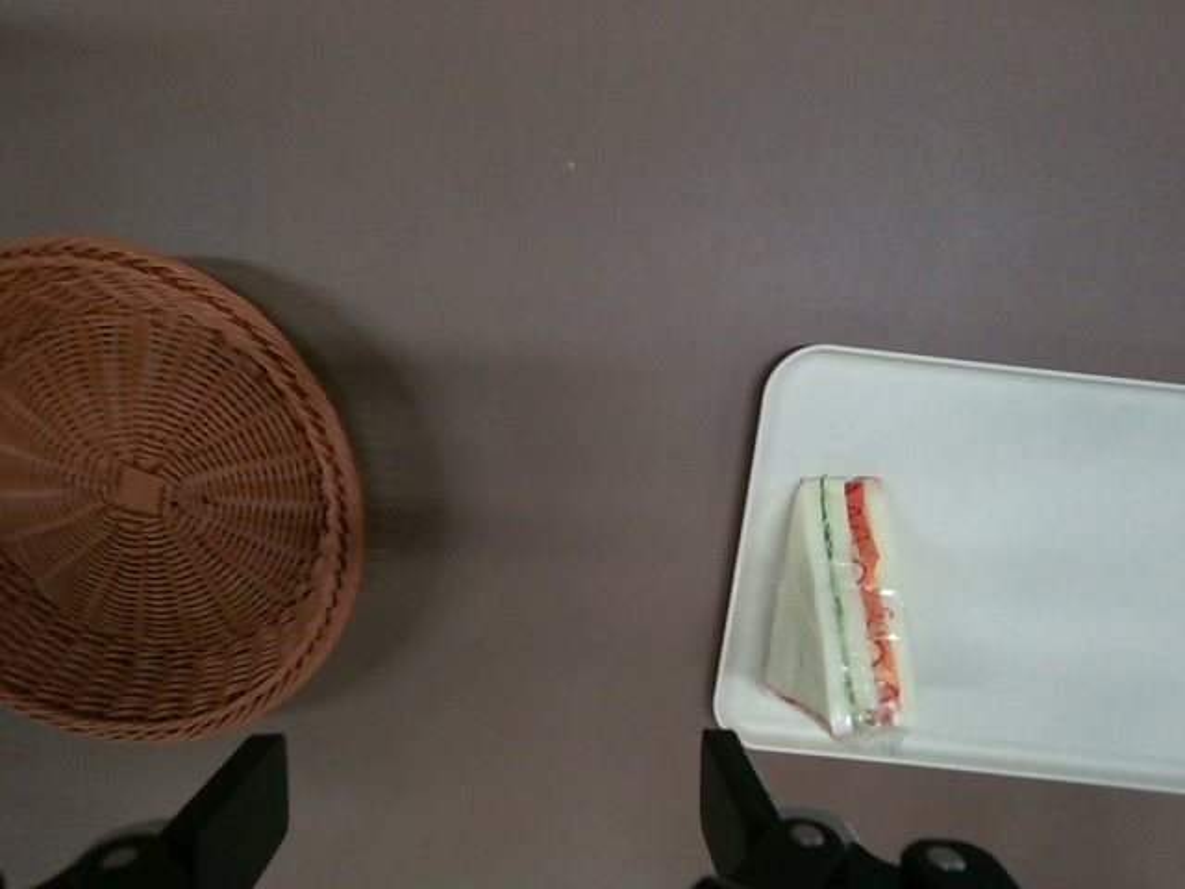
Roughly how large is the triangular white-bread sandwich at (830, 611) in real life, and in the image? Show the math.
Actual size ≈ 14.7 cm
Edge pixels: (813, 479), (846, 734)
Apparent size = √((846 − 813)² + (734 − 479)²) = 257 px
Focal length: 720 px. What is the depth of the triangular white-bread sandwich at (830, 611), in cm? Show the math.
Distance from the camera = focal length × actual size ÷ apparent size = 720 × 14.7 ÷ 257 = 41.2 cm
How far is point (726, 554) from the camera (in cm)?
45.4
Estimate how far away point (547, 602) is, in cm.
46.4
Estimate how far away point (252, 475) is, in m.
0.43
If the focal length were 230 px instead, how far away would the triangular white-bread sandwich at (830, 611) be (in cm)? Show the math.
Distance from the camera = focal length × actual size ÷ apparent size = 230 × 14.7 ÷ 257 = 13.2 cm
